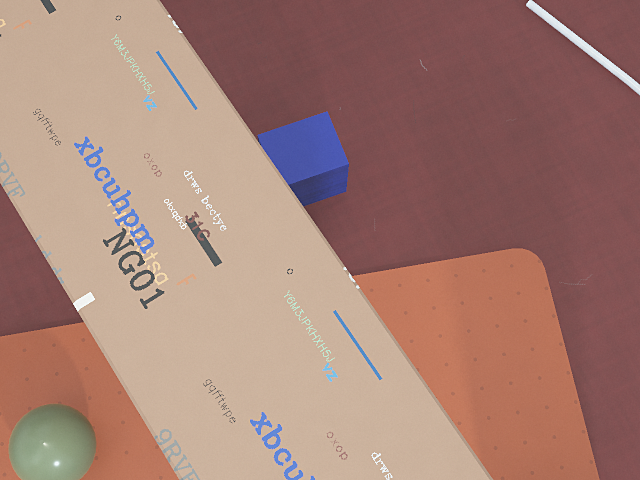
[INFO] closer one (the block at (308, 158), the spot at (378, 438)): The spot at (378, 438)
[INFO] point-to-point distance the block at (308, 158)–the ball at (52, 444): 181 mm
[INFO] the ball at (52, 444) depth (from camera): 440 mm
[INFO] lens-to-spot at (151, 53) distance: 240 mm
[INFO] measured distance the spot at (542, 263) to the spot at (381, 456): 316 mm
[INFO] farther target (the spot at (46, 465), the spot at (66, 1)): The spot at (46, 465)
